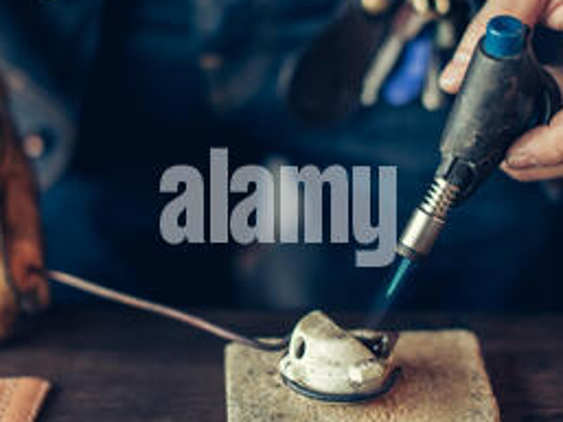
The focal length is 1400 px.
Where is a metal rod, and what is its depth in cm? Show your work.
Location: (161, 311)
Edges: (47, 272), (283, 348)
Apparent size = √((283 - 47)² + (348 - 272)²) = 248 px
True size ≈ 12.4 cm
Depth = focal length × true size / apparent size = 1400 × 12.4 / 248 = 70.0 cm
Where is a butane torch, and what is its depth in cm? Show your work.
Location: (478, 134)
Edges: (377, 320), (529, 29)
Apparent size = √((529 - 377)² + (320 - 29)²) = 328 px
True size ≈ 14.1 cm
Depth = focal length × true size / apparent size = 1400 × 14.1 / 328 = 60.2 cm
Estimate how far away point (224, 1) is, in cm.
77.1
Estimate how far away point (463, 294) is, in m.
0.876
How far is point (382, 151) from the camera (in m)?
0.834
